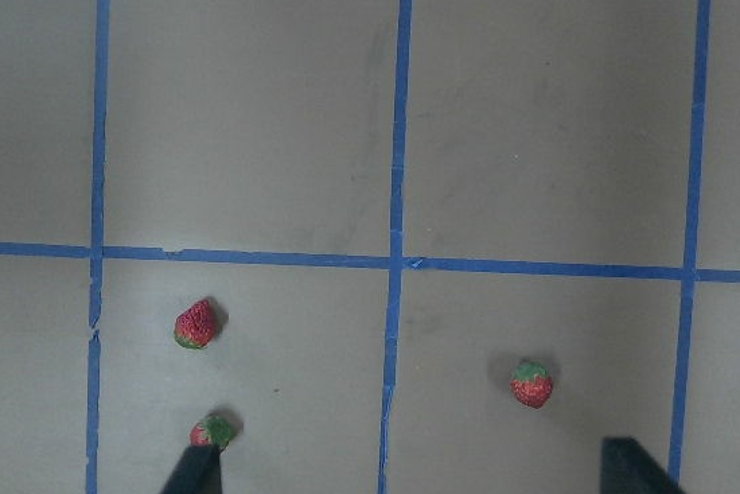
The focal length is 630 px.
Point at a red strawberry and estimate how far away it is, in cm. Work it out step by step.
Position in the image: (533, 382)
Opposite edges: (522, 403), (541, 366)
Span in pixels = sqrt((541 - 522)**2 + (403 - 366)**2) = 42 px
Real span ~ 3.2 cm
Distance from the camera = focal length * real span / span in pixels = 630 * 3.2 / 42 = 48.0 cm
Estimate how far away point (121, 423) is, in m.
0.52
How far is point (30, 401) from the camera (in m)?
0.52
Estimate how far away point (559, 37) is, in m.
0.49
